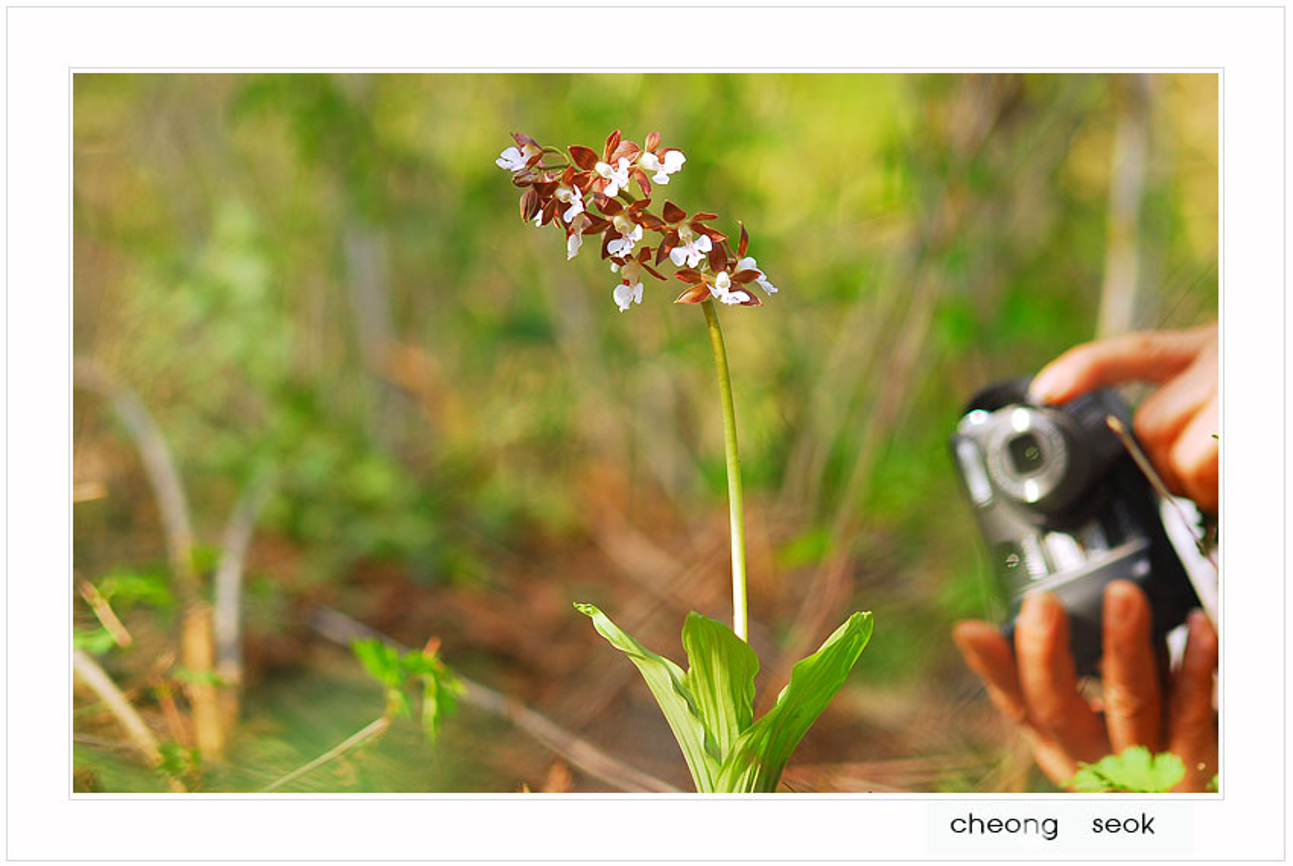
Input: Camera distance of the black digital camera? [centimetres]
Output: About 46.5 cm
